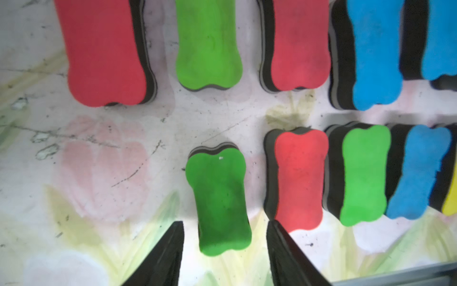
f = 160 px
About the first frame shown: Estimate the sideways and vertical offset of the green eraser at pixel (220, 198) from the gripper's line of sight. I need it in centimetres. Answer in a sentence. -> Shift 0.3 cm left and 0.7 cm up.
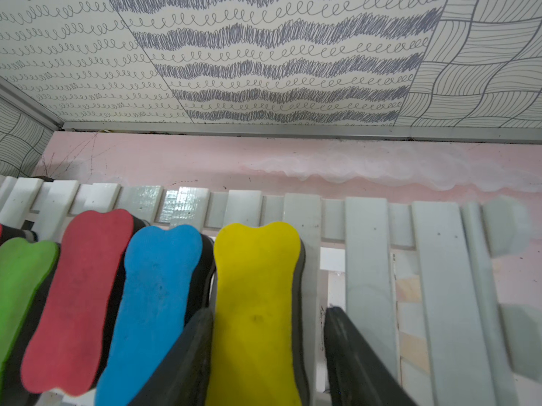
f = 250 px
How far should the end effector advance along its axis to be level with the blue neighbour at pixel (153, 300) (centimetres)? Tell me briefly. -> Roughly 0.8 cm ahead of the tips.
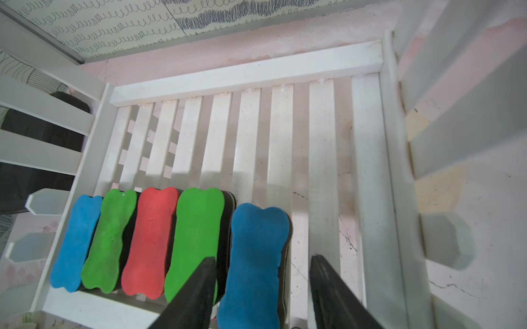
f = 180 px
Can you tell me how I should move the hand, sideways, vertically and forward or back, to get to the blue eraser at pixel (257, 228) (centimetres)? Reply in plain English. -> 0.3 cm left, 0.1 cm up and 2.3 cm forward to reach the blue eraser at pixel (257, 228).
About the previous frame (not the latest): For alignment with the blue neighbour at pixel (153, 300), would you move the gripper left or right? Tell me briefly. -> Left, I think.
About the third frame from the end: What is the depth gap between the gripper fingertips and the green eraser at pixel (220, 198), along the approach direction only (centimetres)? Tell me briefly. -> Approximately 1.7 cm.
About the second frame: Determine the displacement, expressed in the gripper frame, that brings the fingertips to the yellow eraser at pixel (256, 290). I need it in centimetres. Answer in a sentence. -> The fingertips need to go 0.4 cm left, 1.1 cm up and 0.4 cm forward.
